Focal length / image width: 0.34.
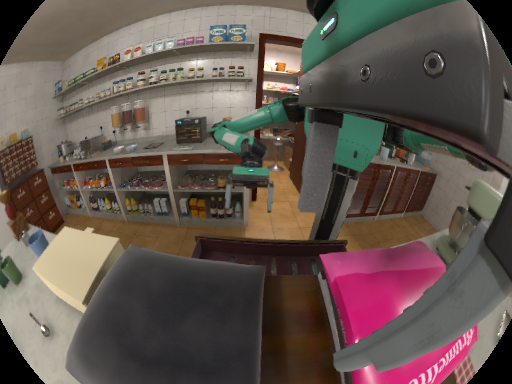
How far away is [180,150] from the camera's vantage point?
139.7 cm

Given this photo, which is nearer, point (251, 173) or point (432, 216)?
point (251, 173)

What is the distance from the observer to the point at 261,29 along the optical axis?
52.14 inches

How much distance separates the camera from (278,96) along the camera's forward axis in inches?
129.59

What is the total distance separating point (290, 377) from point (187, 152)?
1548mm

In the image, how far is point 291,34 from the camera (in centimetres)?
136.1

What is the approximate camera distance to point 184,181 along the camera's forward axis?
171.5 cm

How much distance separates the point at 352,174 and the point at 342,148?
264mm

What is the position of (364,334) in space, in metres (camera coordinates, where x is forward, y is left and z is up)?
(0.082, -0.085, -0.112)

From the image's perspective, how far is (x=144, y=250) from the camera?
174 mm

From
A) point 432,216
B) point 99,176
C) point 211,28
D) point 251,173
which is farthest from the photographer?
point 432,216

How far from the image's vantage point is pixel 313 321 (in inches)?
5.66

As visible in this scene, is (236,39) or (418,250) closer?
(418,250)

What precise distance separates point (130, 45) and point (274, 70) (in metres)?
2.578

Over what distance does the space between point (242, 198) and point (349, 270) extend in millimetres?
2124

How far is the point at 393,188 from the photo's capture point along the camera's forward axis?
1.787 metres

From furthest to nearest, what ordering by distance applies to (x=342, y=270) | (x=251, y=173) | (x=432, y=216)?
(x=432, y=216) > (x=251, y=173) > (x=342, y=270)

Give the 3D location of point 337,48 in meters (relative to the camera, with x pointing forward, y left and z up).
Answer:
(0.038, -0.027, 0.048)

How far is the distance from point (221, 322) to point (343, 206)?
35.96 inches

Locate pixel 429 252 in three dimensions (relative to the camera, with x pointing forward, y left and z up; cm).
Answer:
(14.0, -24.1, -8.4)

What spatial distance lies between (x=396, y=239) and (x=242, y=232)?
6.583 feet

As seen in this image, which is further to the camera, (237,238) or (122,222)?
(122,222)

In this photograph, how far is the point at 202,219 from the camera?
1.820 m
